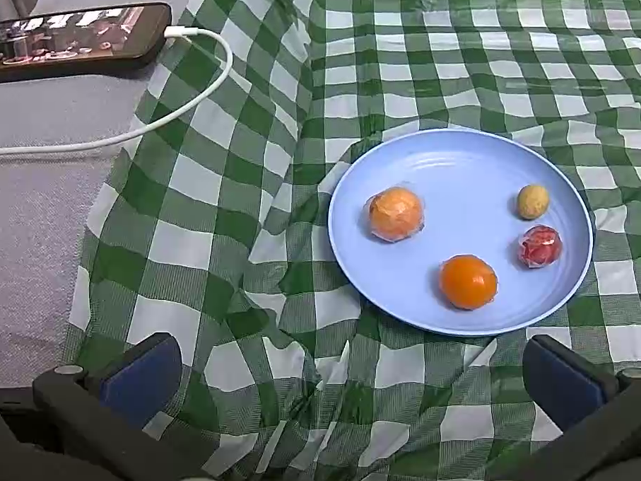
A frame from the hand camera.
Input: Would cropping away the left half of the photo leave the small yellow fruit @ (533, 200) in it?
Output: Yes
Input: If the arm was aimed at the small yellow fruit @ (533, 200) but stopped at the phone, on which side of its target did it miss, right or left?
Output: Left
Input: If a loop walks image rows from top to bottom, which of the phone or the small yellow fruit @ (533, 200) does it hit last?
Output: The small yellow fruit
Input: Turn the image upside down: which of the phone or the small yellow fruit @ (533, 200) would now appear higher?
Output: The small yellow fruit
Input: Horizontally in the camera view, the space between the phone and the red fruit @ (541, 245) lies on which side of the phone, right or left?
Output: Right
